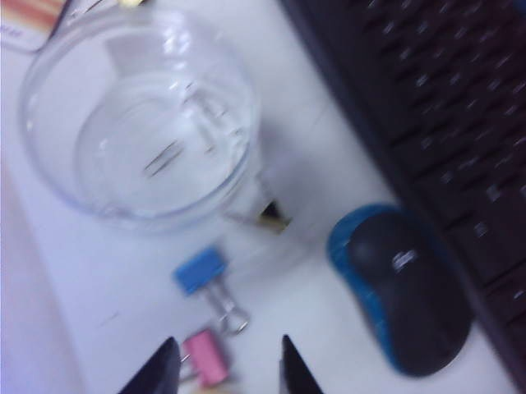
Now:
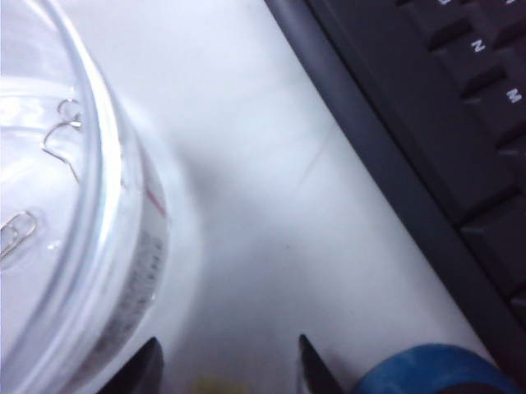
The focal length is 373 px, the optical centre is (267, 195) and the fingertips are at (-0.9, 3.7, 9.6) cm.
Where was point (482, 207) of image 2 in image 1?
[402, 137]
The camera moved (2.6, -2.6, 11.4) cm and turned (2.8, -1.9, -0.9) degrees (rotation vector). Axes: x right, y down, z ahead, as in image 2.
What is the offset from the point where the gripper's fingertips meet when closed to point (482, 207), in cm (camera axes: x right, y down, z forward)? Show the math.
Match in image 1: (402, 137)
Lens distortion: small
Without the rotation = (402, 137) rotated by (-2.8, 1.9, 0.9) degrees = (416, 157)
Parallax in x = 416 - 482 = -66 px
Pixels from centre = 416 - 267 = 149 px
Depth = (focal length * move right - pixels from centre * move ahead) / parallax = (373 * 2.6 - 149 * 11.4) / (-66) = (969.8 - 1698.6) / (-66) = -728.8 / (-66) = 11.0 cm
Right of the camera = (x - centre x) * depth / focal length = (482 - 267) * 11.0 / 373 = 6.3 cm
Down from the camera = (y - centre y) * depth / focal length = (207 - 195) * 11.0 / 373 = 0.4 cm
From the fingertips = (right, down, depth) - fingertips = (6.3, 0.4, 11.0) - (-0.9, 3.7, 9.6) = (7.2, -3.3, 1.4) cm
Between the fingers? no
